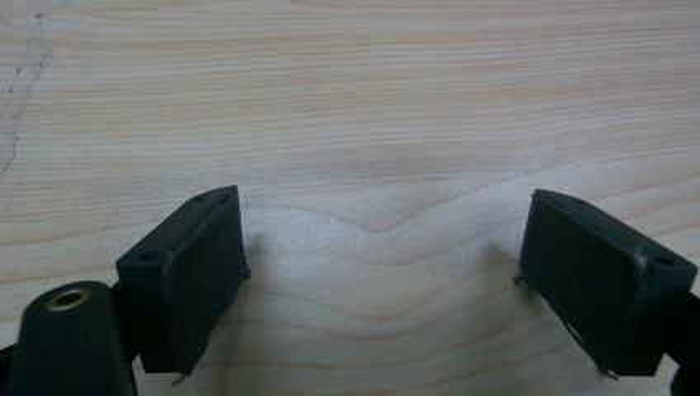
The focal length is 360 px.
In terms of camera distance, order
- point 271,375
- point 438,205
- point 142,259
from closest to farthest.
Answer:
point 142,259 < point 271,375 < point 438,205

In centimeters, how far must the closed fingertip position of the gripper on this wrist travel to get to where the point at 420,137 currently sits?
3.0

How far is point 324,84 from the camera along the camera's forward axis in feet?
0.43

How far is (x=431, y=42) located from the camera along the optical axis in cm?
14.1

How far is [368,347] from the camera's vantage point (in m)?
0.09

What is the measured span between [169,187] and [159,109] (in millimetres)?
33

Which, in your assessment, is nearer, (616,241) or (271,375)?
(616,241)

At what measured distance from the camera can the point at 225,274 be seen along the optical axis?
0.252 feet

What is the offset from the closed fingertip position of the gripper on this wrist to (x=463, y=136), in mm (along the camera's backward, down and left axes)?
(-7, -27, -28)

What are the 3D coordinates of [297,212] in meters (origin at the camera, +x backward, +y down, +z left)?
(-0.107, 0.004, 0.015)

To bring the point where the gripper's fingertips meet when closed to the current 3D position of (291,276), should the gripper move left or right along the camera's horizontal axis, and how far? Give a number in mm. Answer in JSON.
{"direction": "left", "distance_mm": 26}

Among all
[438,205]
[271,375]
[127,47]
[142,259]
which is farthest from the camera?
[127,47]

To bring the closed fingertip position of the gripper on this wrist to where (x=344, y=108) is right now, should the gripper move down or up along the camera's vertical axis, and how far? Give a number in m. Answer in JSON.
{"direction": "up", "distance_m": 0.038}

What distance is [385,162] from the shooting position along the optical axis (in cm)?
11.5

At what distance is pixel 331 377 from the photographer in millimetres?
86

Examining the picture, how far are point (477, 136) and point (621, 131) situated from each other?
50 mm

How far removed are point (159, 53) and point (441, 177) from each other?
0.12 metres

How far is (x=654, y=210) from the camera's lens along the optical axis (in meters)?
0.11

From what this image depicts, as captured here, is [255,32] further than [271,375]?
Yes

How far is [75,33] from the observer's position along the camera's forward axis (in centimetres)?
14.3

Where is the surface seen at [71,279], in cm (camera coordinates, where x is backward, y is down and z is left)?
(-9.7, 2.3, 7.6)

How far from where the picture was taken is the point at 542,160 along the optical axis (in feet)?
0.38

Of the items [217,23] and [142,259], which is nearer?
[142,259]

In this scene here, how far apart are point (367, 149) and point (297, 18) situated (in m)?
0.07

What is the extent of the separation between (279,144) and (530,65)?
99 mm

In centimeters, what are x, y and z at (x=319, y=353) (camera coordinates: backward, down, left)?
(-8.9, 3.9, 0.7)

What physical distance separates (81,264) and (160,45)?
0.09m
